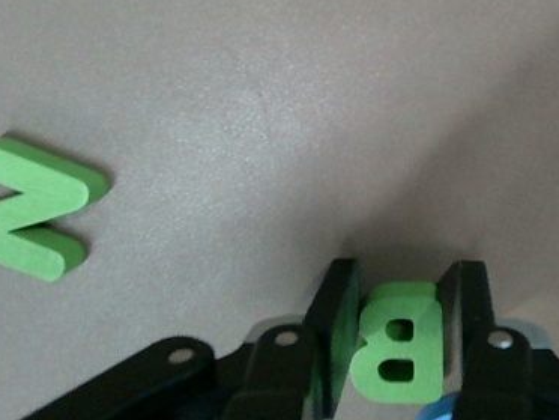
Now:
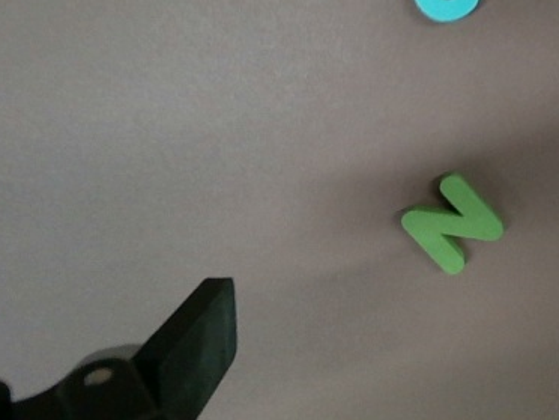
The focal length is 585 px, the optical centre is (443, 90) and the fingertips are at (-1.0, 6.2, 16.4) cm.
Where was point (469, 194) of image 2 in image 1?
[12, 160]
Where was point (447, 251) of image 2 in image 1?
[31, 252]
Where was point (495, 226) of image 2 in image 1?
[74, 187]
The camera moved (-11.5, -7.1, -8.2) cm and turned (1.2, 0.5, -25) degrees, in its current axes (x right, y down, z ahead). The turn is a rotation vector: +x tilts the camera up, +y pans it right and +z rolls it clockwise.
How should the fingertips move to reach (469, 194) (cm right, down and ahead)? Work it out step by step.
Same point in image 1: (12, 160)
Lens distortion: small
With the camera's turn undone = (12, 160) rotated by (-1.2, -0.5, 25) degrees = (13, -19)
Shift in x = 13 - 469 = -456 px
Pixels from centre = 13 - 443 = -430 px
Depth = (focal length * move right - pixels from centre * move ahead) / shift = (585 * (-11.5) - (-430) * (-8.2)) / (-456) = (-6727.5 - 3526) / (-456) = -10253.5 / (-456) = 22.5 cm
Right of the camera = (x - centre x) * depth / focal length = (469 - 443) * 22.5 / 585 = 1.0 cm
Down from the camera = (y - centre y) * depth / focal length = (194 - 90) * 22.5 / 585 = 4.0 cm
From the fingertips = (right, down, depth) - fingertips = (1.0, 4.0, 22.5) - (-1.0, 6.2, 16.4) = (2.0, -2.2, 6.1) cm
Would the fingertips close on that exact spot? no
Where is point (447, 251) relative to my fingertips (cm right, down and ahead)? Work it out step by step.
Same point in image 1: (31, 252)
Lens distortion: small
With the camera's turn undone = (31, 252) rotated by (-1.2, -0.5, 25) degrees = (-11, 73)
Shift in x = -11 - 447 = -458 px
Pixels from centre = -11 - 443 = -454 px
Depth = (focal length * move right - pixels from centre * move ahead) / shift = (585 * (-11.5) - (-454) * (-8.2)) / (-458) = (-6727.5 - 3722.8) / (-458) = -10450.3 / (-458) = 22.8 cm
Right of the camera = (x - centre x) * depth / focal length = (447 - 443) * 22.8 / 585 = 0.2 cm
Down from the camera = (y - centre y) * depth / focal length = (251 - 90) * 22.8 / 585 = 6.3 cm
From the fingertips = (right, down, depth) - fingertips = (0.2, 6.3, 22.8) - (-1.0, 6.2, 16.4) = (1.2, 0.1, 6.4) cm
Would the fingertips close on that exact spot? no
